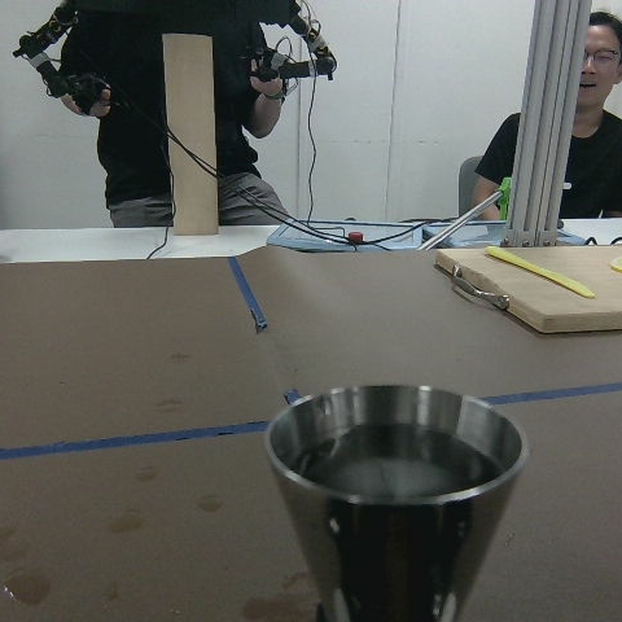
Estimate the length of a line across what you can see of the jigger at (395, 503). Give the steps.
Physical size: about 6.3 cm
Edge pixels: (285, 503), (506, 503)
Size in the image = 506 - 285 = 221 px
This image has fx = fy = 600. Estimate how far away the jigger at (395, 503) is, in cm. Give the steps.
Distance from the camera = focal length * physical size / size in the image = 600 * 6.3 / 221 = 17.1 cm
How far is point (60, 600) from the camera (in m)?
0.229
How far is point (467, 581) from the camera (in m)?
0.176
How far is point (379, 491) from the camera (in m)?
0.206
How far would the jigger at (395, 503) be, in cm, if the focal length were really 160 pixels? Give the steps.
Distance from the camera = focal length * physical size / size in the image = 160 * 6.3 / 221 = 4.6 cm
